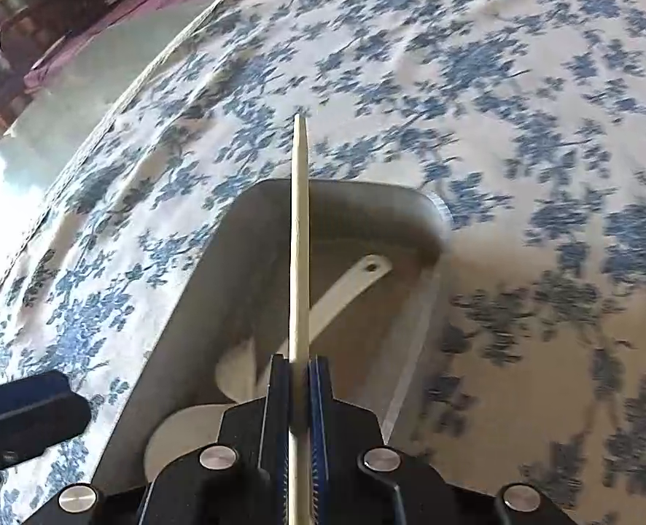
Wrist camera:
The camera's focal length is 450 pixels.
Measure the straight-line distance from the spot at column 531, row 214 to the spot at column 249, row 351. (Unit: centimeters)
It comes to 17.9 cm.
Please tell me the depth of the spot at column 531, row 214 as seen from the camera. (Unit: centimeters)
About 24.5 cm.
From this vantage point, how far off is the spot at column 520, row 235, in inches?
Depth: 9.4 in.
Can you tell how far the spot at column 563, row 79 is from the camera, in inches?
I'd say 11.7 in.
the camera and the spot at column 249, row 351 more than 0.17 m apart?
yes
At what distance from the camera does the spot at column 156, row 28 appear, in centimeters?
Around 65.5 cm.
